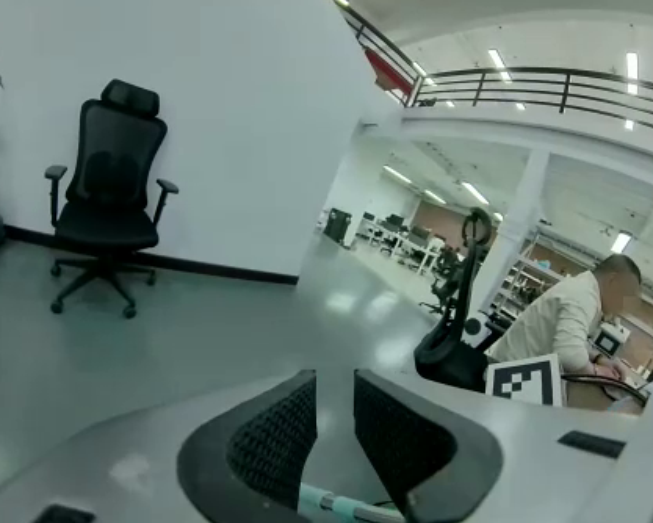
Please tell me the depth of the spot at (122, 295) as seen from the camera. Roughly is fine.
104 cm
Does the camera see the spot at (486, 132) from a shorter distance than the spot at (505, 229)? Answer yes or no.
no
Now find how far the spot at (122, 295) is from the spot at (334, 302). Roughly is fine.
176 cm
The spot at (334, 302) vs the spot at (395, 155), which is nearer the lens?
the spot at (334, 302)
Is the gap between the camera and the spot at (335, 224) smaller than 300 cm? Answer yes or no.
no
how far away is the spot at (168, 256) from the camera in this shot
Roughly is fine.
156 cm
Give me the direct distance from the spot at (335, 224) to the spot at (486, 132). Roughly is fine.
342 cm
